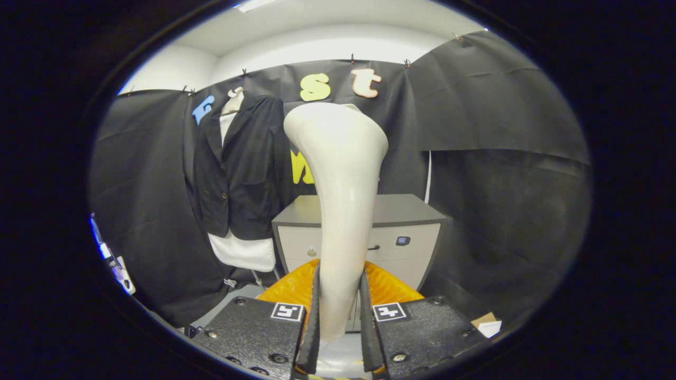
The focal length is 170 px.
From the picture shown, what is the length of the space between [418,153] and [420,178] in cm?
18.2

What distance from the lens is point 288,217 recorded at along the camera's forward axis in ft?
1.734

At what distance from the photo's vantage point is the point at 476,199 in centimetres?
63.4

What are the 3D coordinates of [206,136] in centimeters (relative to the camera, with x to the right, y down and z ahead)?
(-56.7, -26.8, 49.4)

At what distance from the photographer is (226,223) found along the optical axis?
53.5cm

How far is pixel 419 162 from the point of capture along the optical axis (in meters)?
1.004

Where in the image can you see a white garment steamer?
(340, 173)

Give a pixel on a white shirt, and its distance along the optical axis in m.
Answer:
(242, 253), 0.559 m

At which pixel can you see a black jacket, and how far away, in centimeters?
[238, 169], 52.9 centimeters

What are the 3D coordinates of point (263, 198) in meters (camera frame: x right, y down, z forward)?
(-0.279, 0.025, 0.550)

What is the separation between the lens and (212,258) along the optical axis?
1.077 m

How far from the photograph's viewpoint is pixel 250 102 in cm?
50.8

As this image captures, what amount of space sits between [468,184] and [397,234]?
55.6cm

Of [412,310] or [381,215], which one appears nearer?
[412,310]

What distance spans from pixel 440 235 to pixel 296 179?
0.834 m

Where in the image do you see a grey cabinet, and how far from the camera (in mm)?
(407, 222), 457 mm

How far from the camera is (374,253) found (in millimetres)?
489

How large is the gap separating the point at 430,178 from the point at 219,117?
1257 mm

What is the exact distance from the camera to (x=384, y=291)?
0.086 m

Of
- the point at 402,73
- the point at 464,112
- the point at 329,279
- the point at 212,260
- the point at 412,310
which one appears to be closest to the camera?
the point at 412,310

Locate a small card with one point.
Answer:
[486,324]

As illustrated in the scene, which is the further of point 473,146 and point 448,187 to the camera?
point 448,187
